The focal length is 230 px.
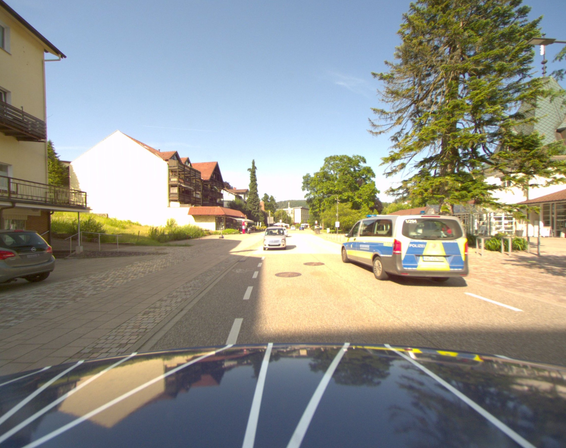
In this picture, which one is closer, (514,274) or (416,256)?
(416,256)

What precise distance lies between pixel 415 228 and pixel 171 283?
691 centimetres

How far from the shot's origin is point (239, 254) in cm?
1441

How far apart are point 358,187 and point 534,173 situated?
47.1 meters

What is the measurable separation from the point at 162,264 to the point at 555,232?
33.6 m

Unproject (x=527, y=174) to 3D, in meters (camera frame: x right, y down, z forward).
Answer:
(13.07, -2.65, 13.03)

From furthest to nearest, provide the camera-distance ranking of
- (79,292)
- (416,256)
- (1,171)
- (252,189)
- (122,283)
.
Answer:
(252,189)
(1,171)
(122,283)
(79,292)
(416,256)

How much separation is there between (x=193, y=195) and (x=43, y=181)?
117 feet

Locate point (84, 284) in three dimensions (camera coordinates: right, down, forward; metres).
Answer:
(-6.13, 1.86, 6.57)

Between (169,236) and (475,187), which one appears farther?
(169,236)

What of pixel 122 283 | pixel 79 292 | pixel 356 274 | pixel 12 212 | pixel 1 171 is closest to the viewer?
pixel 79 292

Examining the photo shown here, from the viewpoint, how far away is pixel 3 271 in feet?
16.5

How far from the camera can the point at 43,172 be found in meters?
12.5

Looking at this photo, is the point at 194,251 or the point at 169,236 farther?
the point at 169,236

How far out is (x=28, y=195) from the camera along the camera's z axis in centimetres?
1165

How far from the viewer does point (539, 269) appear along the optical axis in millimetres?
8816

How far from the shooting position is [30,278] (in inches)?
217

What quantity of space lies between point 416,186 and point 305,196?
6029cm

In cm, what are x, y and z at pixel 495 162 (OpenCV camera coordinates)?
(1177, -342, 1344)

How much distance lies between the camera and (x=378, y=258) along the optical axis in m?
6.49

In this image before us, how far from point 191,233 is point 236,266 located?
19.9 m

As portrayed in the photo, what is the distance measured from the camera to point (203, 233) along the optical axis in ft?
107

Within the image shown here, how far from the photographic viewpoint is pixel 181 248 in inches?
651
